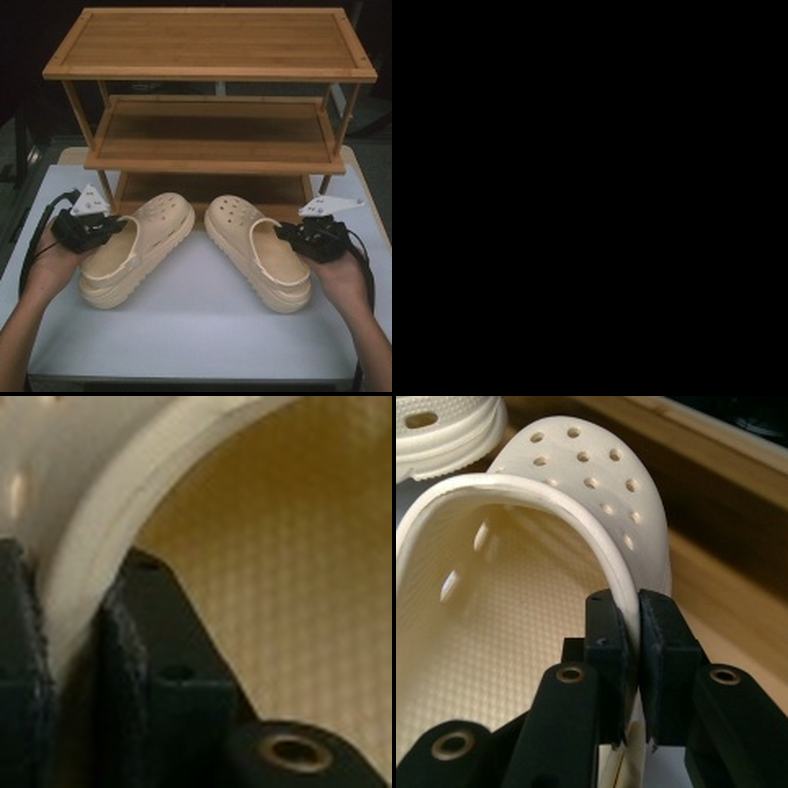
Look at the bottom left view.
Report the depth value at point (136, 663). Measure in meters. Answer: Its depth is about 0.081 m.
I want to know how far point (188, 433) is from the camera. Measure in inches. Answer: Close to 3.7 in.
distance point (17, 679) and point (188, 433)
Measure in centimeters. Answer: About 3.4 cm apart.
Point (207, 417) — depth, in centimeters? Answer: The depth is 9.4 cm.
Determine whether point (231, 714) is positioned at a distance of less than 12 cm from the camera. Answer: Yes
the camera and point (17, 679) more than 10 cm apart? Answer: No
